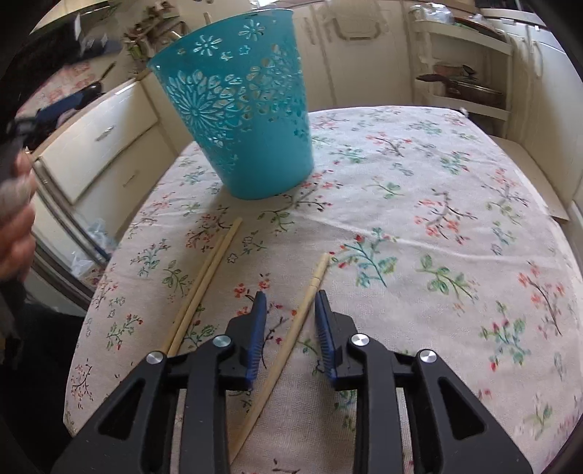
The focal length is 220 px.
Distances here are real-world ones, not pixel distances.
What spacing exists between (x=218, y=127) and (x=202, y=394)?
0.542 feet

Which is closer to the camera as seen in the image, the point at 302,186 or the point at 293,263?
the point at 293,263

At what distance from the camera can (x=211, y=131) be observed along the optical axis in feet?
0.493

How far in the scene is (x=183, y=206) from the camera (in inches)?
9.41

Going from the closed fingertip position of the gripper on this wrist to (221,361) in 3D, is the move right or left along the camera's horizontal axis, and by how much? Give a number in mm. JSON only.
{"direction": "left", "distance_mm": 26}

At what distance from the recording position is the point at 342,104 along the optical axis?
876 mm

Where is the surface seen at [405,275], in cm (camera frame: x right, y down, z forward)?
(7.0, 1.9, 12.4)

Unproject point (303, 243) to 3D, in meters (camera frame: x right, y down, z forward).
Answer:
(0.009, -0.001, 0.162)

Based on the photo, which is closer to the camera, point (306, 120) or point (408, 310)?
point (408, 310)

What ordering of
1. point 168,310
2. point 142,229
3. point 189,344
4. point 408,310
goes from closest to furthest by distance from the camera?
point 408,310 → point 189,344 → point 168,310 → point 142,229

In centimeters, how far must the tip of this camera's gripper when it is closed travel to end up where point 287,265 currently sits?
3.3

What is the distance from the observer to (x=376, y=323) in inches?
4.40

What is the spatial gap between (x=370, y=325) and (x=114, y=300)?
23.4 cm

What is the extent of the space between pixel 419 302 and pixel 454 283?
0.028m

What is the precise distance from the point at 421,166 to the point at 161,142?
1555 mm

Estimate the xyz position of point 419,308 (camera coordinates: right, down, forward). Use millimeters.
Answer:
(73, 36, 109)

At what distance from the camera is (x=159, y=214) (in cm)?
24.4

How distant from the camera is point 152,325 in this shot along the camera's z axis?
146 mm

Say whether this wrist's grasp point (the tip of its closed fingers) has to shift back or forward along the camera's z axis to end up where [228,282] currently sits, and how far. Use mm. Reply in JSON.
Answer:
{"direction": "forward", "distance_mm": 28}

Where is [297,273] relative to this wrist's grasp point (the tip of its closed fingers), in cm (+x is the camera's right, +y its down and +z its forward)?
(0.3, -1.7, 1.8)

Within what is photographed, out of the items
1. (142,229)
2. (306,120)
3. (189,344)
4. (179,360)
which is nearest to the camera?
(179,360)

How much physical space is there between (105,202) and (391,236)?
1331 millimetres

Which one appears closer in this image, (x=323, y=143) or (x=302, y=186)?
(x=302, y=186)

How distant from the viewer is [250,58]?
0.107 m

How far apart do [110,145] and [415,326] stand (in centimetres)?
140.9

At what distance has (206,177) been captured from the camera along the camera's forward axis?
0.267 m

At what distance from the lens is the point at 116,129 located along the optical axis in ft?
2.752
